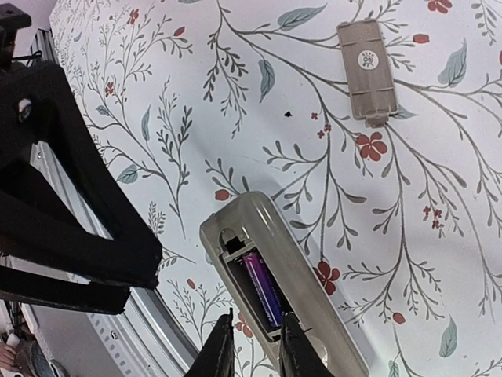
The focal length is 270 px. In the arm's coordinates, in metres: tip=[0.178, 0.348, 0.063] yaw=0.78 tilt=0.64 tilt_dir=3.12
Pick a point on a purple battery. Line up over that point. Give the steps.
Purple battery: pixel (260, 275)
Spot straight below the gripper: (287, 292)
Error right in the image: about -0.016 m
Error up in the image: about 0.007 m
Image right, in the arm's axes = (cos(yaw), sin(yaw)) = (cos(0.78), sin(0.78)) = (0.711, 0.703)
Image up, in the arm's axes = (-sin(yaw), cos(yaw)) = (-0.703, 0.711)
Move = error right * image right + error up * image up = -0.016 * (0.711, 0.703) + 0.007 * (-0.703, 0.711) = (-0.016, -0.006) m
Target = tip + move = (0.178, 0.348) + (-0.016, -0.006) = (0.162, 0.342) m
Length of the move = sqrt((-0.016)^2 + (-0.006)^2) = 0.017 m
Lined up before moving (within 0.02 m)? 0.017 < 0.02, so yes
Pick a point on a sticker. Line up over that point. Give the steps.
Sticker: pixel (369, 60)
Spot straight below the gripper: (287, 292)
Error right in the image: about 0.043 m
Error up in the image: about 0.115 m
Image right, in the arm's axes = (cos(yaw), sin(yaw)) = (cos(0.78), sin(0.78)) = (0.711, 0.703)
Image up, in the arm's axes = (-sin(yaw), cos(yaw)) = (-0.703, 0.711)
Move = error right * image right + error up * image up = 0.043 * (0.711, 0.703) + 0.115 * (-0.703, 0.711) = (-0.050, 0.112) m
Target = tip + move = (0.178, 0.348) + (-0.050, 0.112) = (0.128, 0.460) m
Length of the move = sqrt((-0.050)^2 + 0.112^2) = 0.123 m
Lined up before moving (within 0.02 m)? 0.123 >= 0.02, so no
